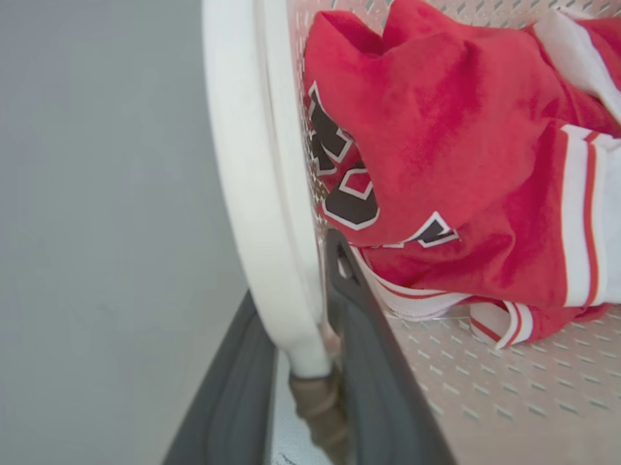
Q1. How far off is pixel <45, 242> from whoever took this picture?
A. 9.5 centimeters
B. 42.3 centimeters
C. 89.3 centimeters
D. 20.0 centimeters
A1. D

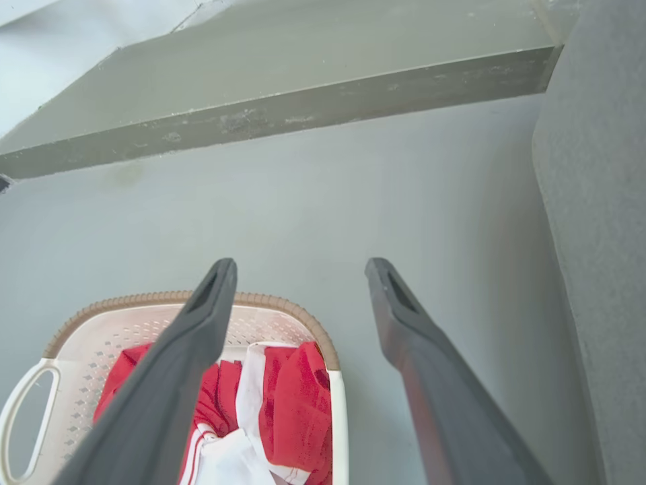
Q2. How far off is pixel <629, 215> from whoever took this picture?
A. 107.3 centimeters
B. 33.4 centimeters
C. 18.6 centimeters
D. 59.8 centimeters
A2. C

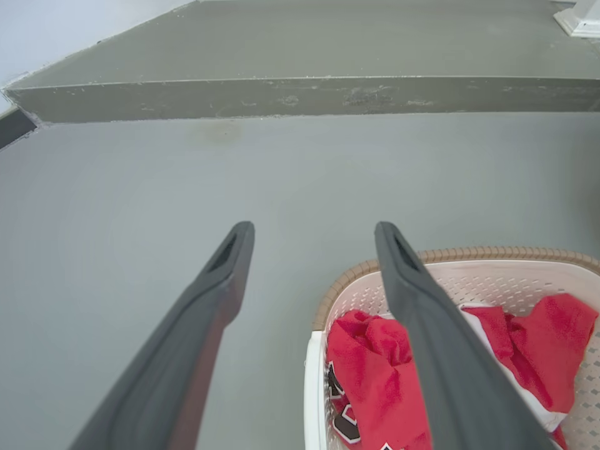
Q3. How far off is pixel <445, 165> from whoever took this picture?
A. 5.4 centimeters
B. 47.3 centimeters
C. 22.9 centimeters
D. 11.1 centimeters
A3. B

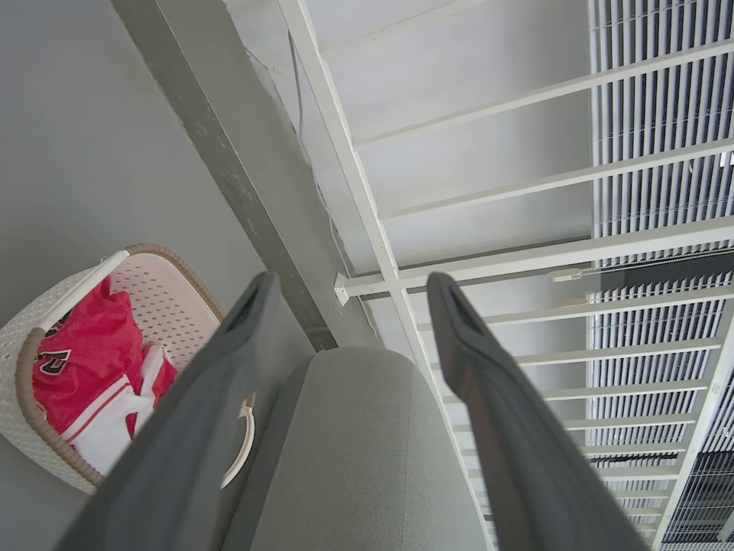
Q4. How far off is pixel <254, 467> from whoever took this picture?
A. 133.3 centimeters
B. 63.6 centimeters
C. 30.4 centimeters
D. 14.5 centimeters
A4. B

